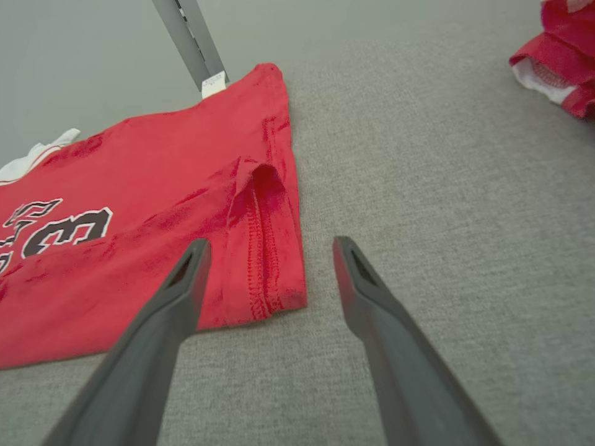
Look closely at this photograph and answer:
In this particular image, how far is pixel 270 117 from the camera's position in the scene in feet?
0.778

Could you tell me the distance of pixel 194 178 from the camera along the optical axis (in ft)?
0.726

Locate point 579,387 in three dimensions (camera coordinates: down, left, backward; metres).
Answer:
(0.056, -0.095, -0.109)

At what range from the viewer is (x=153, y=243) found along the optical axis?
0.178 m

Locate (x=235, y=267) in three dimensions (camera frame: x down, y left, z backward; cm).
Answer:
(2.1, 3.0, -14.4)

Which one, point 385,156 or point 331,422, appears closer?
point 331,422

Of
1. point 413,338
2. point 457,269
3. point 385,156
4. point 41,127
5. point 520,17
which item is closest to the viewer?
point 413,338

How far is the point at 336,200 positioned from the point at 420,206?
0.043m

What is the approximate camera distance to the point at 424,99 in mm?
221

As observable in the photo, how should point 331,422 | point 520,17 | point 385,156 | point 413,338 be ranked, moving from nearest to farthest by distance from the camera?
point 413,338 → point 331,422 → point 385,156 → point 520,17

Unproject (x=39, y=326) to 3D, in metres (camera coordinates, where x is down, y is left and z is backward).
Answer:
(0.063, 0.154, -0.164)

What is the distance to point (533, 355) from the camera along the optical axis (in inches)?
4.60

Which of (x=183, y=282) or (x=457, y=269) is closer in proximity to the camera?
(x=183, y=282)

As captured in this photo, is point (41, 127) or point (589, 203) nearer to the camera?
point (589, 203)

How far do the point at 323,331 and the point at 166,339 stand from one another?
0.271 ft

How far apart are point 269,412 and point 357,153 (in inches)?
6.01

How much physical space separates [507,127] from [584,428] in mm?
149

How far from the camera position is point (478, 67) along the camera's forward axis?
231 millimetres

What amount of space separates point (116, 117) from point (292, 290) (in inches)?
29.97

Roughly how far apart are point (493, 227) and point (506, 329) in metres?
0.047

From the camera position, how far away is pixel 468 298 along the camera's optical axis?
133 mm

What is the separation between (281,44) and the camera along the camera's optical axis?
0.609 m

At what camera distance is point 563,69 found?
18.0 centimetres
